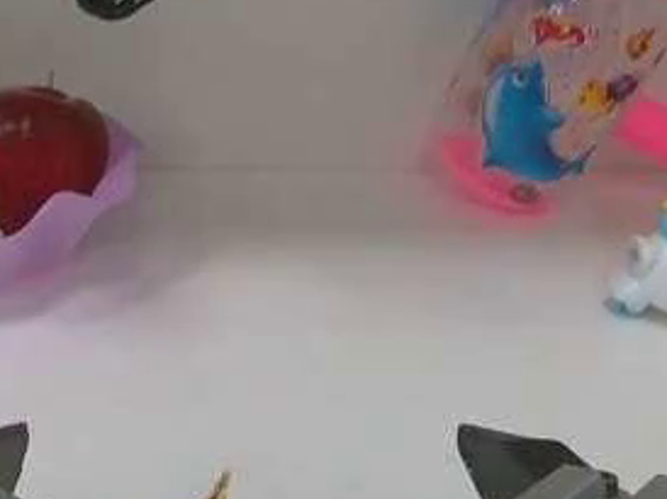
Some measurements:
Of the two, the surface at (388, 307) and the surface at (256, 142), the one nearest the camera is the surface at (388, 307).
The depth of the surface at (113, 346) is 42.4 cm.
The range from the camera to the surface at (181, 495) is 34.2 cm.
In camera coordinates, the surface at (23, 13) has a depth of 56.7 cm.
